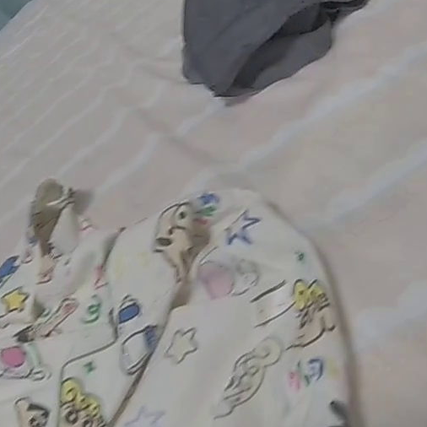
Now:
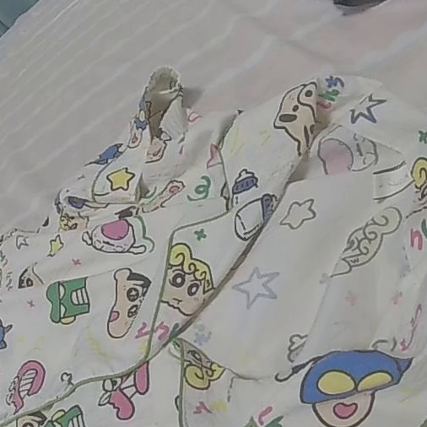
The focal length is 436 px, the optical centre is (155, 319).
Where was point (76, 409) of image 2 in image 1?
out of view
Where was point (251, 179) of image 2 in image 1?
[134, 307]
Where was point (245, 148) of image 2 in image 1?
[128, 271]
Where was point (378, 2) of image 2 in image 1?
[259, 89]
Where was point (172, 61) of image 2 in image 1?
[64, 161]
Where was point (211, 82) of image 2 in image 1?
[101, 184]
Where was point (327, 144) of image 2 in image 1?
[206, 266]
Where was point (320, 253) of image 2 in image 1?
[205, 386]
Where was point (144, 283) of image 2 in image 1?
[43, 414]
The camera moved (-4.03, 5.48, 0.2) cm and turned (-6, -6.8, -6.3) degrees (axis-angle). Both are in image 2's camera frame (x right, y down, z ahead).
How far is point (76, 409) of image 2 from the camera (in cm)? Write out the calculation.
Match in image 1: out of view, so can't triangulate
Depth: about 30.2 cm
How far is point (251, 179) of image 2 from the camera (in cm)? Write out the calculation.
Match in image 1: (134, 307)
Lens distortion: too large to triangulate
Depth: about 27.2 cm
